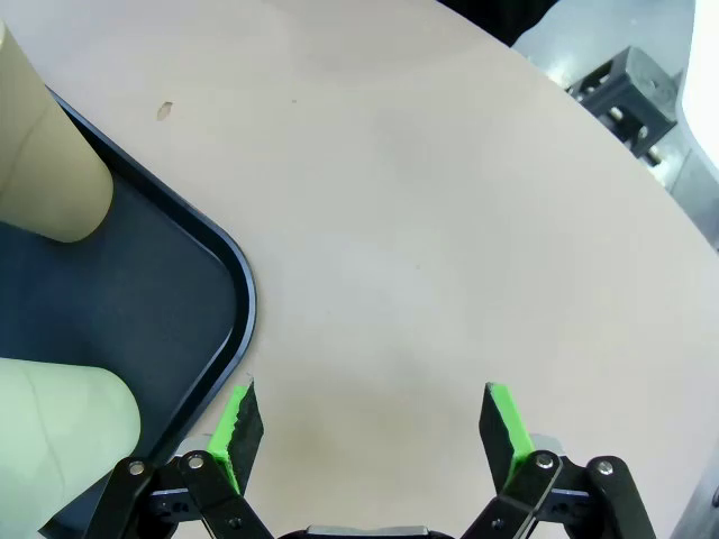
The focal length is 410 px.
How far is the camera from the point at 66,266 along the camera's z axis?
0.756ft

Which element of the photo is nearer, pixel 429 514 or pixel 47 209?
pixel 47 209

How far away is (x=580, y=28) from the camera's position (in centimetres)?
147.6

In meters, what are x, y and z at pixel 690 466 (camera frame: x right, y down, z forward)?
(0.319, 0.175, 0.272)

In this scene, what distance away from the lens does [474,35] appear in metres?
0.304

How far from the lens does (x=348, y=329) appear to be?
0.252m

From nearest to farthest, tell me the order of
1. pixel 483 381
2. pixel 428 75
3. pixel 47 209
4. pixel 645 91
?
pixel 47 209 < pixel 483 381 < pixel 428 75 < pixel 645 91

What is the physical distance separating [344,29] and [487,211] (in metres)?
0.187

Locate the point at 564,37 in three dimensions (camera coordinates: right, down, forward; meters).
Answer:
(0.923, -1.127, 1.444)

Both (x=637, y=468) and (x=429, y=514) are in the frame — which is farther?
(x=637, y=468)

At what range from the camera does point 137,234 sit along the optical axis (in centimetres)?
24.1

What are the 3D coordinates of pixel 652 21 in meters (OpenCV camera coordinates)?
(1.771, -1.607, 1.626)

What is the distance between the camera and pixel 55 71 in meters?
0.250

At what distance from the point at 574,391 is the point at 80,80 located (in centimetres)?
46.6

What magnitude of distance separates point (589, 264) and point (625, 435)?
0.471ft

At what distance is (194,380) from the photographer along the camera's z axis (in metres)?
0.233

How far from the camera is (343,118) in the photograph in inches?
10.78

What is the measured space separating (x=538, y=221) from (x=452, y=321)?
104 millimetres

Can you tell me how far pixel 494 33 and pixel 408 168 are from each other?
37.9cm

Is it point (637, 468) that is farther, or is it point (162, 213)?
point (637, 468)

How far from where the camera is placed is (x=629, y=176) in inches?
11.98

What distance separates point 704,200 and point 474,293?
1.851 metres

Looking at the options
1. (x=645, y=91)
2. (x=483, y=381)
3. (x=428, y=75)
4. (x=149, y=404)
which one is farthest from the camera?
(x=645, y=91)
